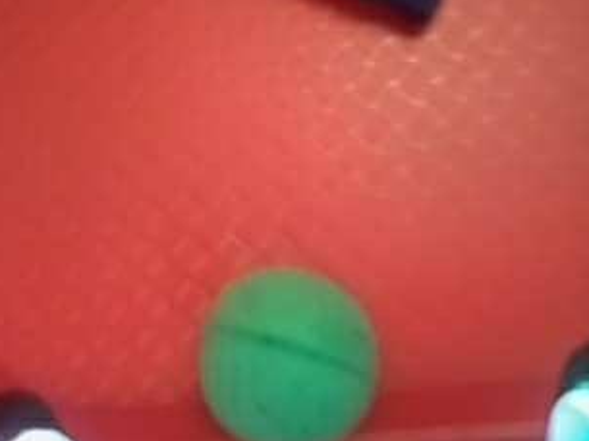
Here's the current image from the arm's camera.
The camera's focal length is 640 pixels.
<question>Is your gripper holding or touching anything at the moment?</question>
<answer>It doesn't appear to be holding or touching anything.</answer>
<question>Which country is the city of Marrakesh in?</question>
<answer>Morocco</answer>
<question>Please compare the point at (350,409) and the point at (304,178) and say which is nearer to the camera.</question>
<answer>point at (350,409)</answer>
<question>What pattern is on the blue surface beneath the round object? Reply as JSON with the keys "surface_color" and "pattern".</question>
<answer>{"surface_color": "red, not blue", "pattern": "a fine woven-looking or grid-like texture"}</answer>
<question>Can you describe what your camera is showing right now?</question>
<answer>A blurry close-up shows a round green object with a dark line across it on a red textured surface, with a dark object at the top edge and parts of the gripper in the lower corners.</answer>
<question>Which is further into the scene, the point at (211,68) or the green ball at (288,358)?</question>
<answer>point at (211,68)</answer>
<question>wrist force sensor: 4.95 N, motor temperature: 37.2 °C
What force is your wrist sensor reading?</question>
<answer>My wrist force sensor reads 4.95 N.</answer>
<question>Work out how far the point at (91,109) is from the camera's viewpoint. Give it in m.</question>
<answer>0.182</answer>
